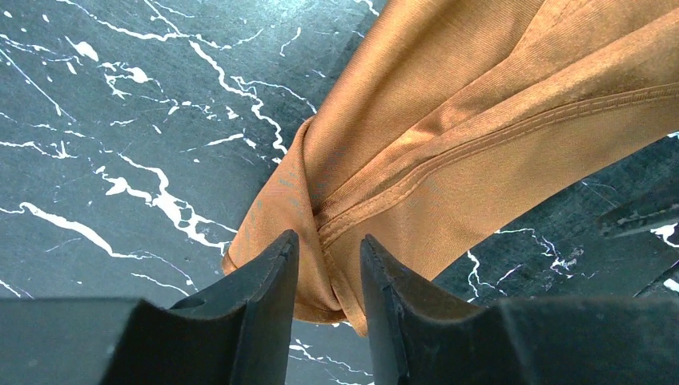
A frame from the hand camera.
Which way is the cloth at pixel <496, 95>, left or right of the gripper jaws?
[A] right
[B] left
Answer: A
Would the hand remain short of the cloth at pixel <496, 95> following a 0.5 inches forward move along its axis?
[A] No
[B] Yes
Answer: B
